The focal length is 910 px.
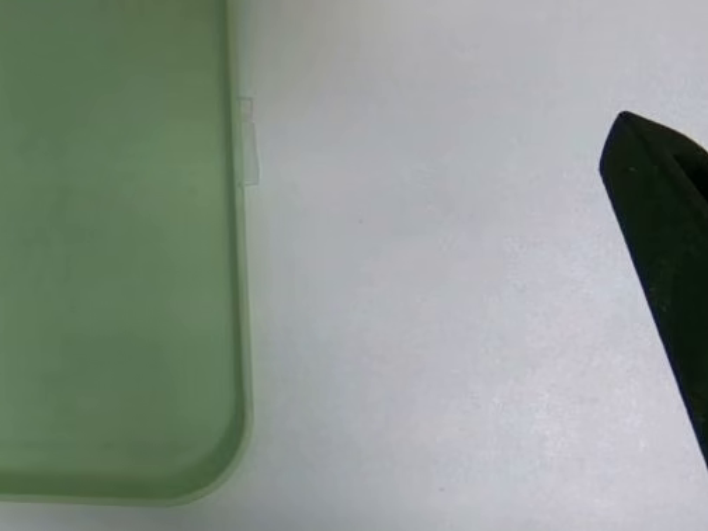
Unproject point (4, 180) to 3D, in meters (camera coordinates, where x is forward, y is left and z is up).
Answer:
(0.313, 0.126, 0.030)

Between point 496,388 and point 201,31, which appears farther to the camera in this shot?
point 496,388

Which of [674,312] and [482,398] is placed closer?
[674,312]

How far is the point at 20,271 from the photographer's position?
31.8 cm

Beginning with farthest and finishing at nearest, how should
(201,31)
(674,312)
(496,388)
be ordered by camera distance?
(496,388) → (201,31) → (674,312)

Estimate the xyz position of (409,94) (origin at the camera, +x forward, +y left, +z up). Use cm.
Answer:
(31.3, -1.8, 5.8)

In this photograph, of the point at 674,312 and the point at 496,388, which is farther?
the point at 496,388

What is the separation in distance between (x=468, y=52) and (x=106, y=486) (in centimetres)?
20.0

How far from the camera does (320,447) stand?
330 millimetres

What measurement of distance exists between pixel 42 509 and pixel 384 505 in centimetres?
12.5

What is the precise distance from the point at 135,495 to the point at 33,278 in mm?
87

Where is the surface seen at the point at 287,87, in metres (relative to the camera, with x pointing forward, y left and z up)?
(0.312, 0.023, 0.061)

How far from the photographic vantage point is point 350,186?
317mm

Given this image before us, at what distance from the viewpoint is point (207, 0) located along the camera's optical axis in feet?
1.00

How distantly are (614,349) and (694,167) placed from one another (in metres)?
0.22

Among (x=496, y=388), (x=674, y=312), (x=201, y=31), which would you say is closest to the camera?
(x=674, y=312)

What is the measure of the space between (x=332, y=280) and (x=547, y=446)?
9.0 centimetres

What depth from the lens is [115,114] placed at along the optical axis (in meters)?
0.31

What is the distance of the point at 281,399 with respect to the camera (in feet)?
1.07

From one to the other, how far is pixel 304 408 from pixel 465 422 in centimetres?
5.5

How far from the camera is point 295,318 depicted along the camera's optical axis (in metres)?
0.32

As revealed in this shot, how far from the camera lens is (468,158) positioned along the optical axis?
317 millimetres

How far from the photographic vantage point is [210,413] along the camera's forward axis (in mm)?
327
